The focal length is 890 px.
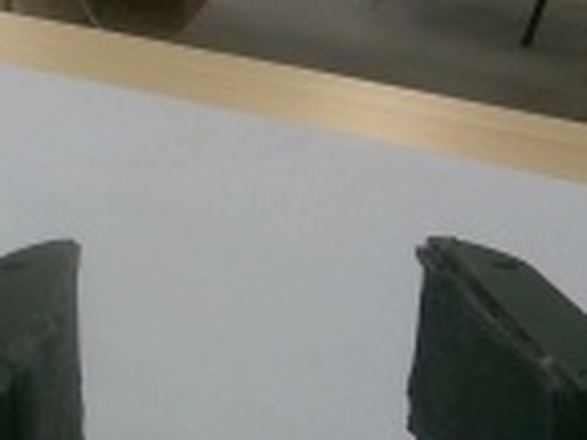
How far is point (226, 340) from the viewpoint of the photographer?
0.797 feet

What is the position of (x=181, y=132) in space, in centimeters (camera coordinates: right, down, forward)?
(-4.3, -3.3, 33.6)

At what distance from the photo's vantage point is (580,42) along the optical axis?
2289 millimetres

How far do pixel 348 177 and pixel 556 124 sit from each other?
142 millimetres

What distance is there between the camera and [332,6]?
7.617 ft

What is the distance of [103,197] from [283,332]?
8.4 centimetres

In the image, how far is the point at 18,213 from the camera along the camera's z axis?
280 mm

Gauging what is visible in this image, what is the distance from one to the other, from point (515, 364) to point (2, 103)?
0.978 ft

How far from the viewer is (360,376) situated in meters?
0.239

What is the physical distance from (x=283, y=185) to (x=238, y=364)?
0.093m

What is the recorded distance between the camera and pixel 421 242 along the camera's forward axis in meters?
0.295

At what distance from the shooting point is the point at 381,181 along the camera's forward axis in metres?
0.325

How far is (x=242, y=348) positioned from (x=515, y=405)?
165 mm

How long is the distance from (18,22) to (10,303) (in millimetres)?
406

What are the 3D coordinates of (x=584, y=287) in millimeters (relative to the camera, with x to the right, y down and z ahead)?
(88, 21, 286)

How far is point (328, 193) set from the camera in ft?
1.028

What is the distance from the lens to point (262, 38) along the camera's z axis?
6.942ft

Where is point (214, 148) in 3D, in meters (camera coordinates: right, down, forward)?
(-0.030, -0.026, 0.329)
